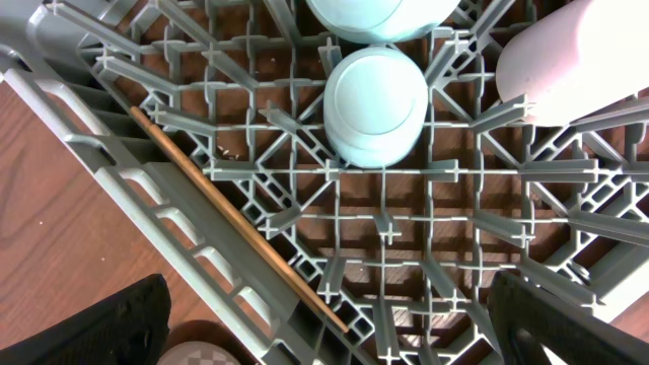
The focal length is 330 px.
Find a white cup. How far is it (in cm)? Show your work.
Position in the image: (377, 87)
Edge pixels: (323, 107), (426, 107)
Size in the image = 426 - 323 = 103 px
True size ~ 5.6 cm
Distance = focal length * true size / size in the image = 330 * 5.6 / 103 = 17.9 cm
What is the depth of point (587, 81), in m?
0.178
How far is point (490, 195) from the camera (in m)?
0.276
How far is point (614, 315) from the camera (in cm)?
24.7
